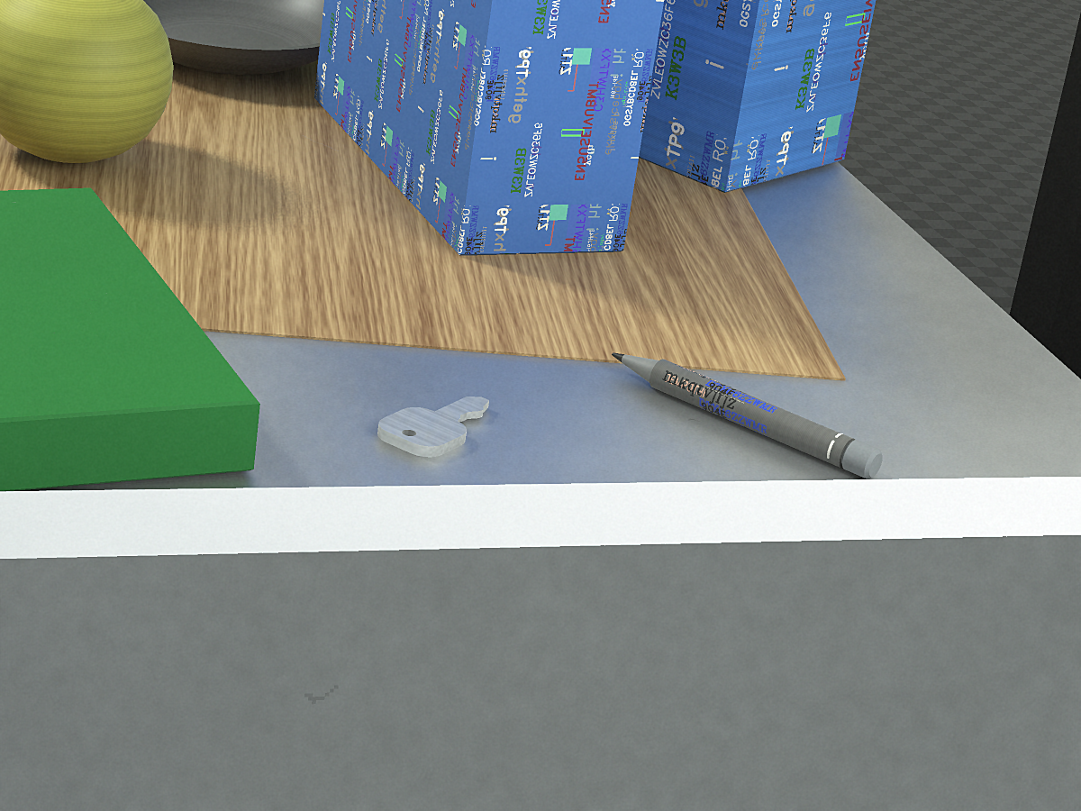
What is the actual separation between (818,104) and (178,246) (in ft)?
0.877

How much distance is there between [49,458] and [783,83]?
0.374 meters

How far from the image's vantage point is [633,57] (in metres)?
0.782

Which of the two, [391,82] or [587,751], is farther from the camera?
[391,82]

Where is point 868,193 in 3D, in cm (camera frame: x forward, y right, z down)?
(90.7, 12.3, -7.9)

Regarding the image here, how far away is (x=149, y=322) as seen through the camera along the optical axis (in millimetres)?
658

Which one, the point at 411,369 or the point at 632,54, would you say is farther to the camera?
the point at 632,54

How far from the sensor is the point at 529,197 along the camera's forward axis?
0.790 meters

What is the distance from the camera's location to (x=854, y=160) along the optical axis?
3339 mm

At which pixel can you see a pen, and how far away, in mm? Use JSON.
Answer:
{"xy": [758, 414], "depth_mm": 693}

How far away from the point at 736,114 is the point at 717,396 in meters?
0.199

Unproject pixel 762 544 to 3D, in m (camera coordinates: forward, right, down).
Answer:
(0.374, 0.034, 0.021)

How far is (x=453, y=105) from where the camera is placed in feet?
2.581

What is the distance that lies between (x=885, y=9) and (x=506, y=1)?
3.457 m

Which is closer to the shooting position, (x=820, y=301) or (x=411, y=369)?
(x=411, y=369)

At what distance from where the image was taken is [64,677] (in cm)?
34.8

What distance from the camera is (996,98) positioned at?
371.6 centimetres

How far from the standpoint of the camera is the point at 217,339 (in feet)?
2.315
